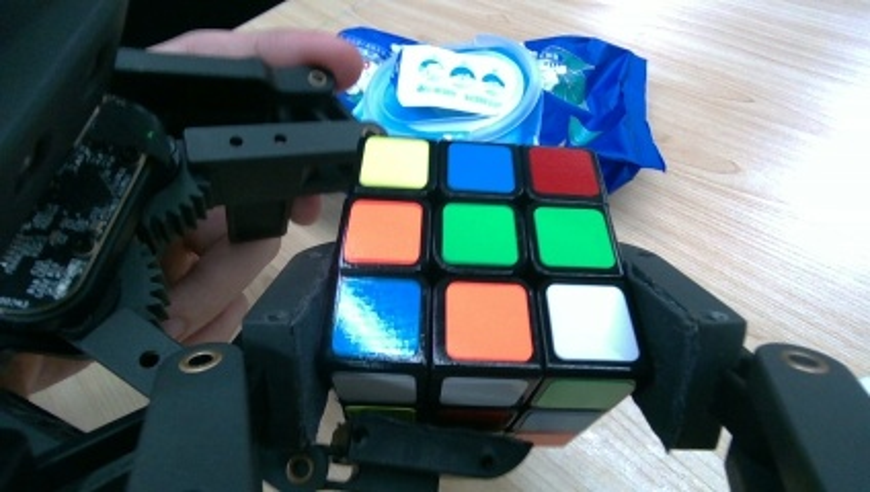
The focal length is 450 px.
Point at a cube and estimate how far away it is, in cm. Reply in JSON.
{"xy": [483, 236], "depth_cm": 8.0}
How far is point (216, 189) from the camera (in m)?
0.11
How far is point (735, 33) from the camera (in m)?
0.32
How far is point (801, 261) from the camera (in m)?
0.21
